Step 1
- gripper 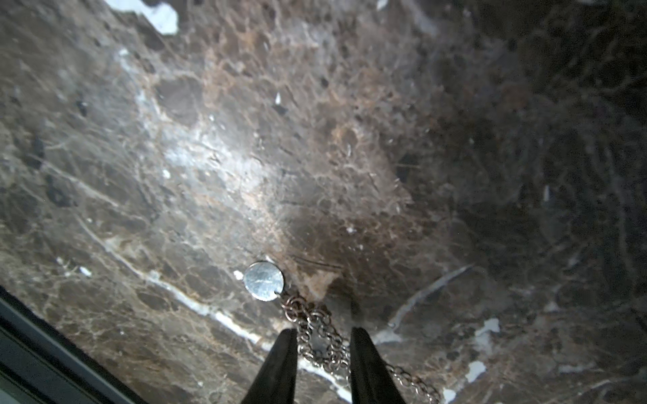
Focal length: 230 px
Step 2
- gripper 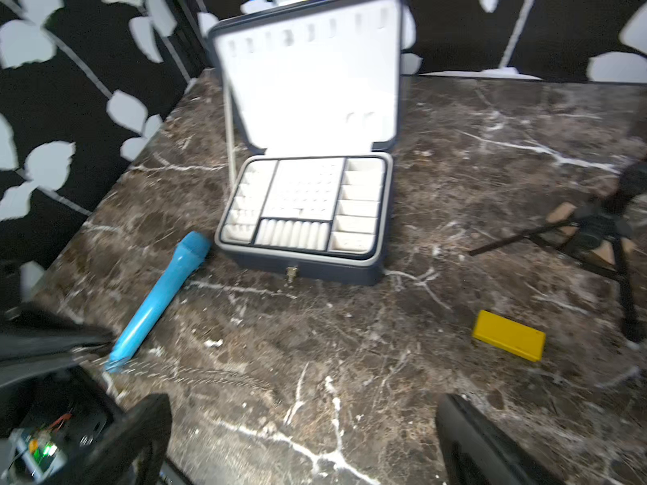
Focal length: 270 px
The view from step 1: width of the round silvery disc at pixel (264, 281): 1.9 centimetres
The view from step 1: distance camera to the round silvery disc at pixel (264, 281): 9.9 centimetres
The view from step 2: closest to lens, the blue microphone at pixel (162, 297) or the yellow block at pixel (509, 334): the yellow block
